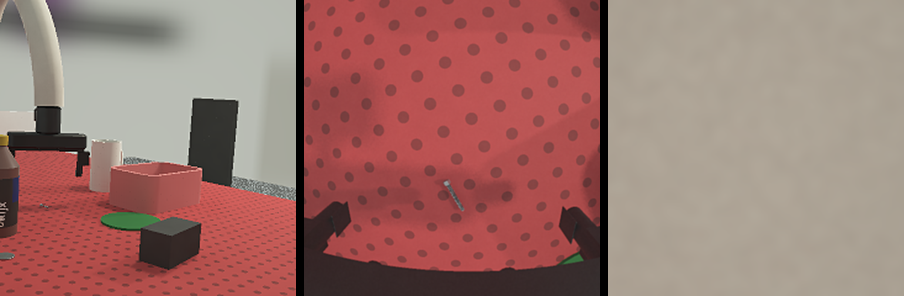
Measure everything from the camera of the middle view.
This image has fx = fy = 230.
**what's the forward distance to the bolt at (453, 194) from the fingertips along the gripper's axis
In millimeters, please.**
51 mm

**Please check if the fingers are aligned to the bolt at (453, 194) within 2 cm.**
Yes

